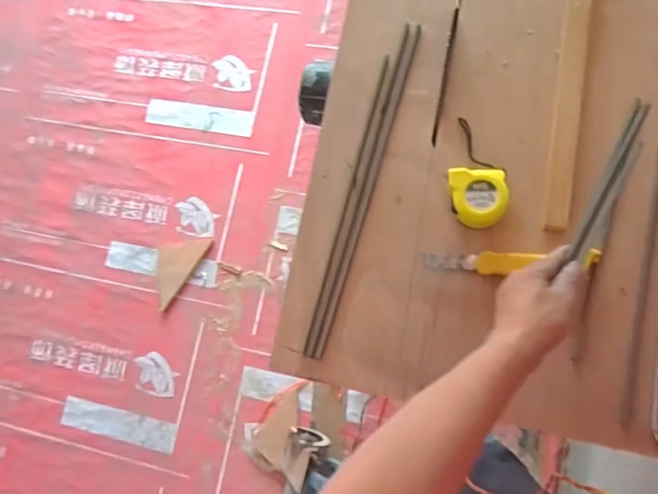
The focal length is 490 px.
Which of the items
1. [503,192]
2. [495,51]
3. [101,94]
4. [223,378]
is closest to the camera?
[503,192]

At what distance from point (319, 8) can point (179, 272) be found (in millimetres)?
936

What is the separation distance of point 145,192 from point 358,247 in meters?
1.21

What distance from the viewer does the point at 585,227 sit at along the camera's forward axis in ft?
1.64

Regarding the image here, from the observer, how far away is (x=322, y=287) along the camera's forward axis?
64.2 cm

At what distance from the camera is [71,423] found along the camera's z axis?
159.5cm

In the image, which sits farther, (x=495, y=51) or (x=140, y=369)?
(x=140, y=369)

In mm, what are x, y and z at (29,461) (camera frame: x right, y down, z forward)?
(-955, 684, 1627)

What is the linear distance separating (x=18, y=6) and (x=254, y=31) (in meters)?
0.84

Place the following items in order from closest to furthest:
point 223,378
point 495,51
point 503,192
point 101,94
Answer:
point 503,192 → point 495,51 → point 223,378 → point 101,94

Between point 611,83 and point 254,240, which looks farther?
point 254,240

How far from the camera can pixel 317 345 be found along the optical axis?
630 mm

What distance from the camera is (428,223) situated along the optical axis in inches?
24.64

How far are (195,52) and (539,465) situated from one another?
5.357 ft

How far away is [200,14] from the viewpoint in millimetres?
1658

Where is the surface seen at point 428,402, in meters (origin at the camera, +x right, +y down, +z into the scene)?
(0.074, 0.116, 0.363)

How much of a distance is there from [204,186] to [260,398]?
2.267ft

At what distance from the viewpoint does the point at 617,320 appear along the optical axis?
569 millimetres

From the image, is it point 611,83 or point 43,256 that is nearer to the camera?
point 611,83

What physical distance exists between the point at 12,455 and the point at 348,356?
1.57 metres

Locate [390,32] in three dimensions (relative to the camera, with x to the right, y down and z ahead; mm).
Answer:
(85, -296, 674)

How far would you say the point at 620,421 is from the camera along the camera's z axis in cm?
54.9

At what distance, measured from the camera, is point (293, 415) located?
1.47 meters
